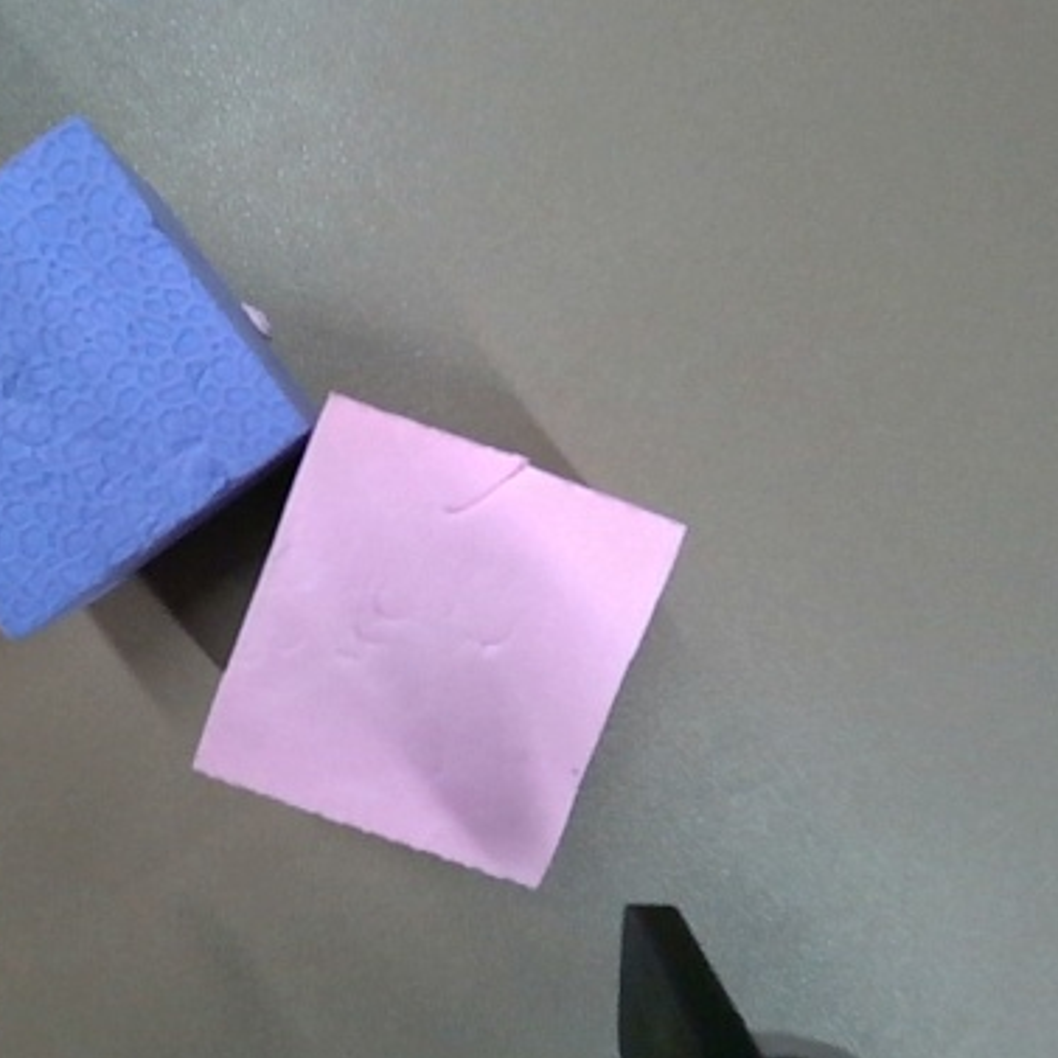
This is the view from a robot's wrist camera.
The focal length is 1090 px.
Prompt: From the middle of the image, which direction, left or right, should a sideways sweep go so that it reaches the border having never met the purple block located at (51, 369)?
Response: right

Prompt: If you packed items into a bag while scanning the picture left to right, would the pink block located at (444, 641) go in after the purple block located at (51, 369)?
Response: yes

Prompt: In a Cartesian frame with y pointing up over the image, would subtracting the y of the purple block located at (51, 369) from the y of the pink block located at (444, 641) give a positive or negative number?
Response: negative

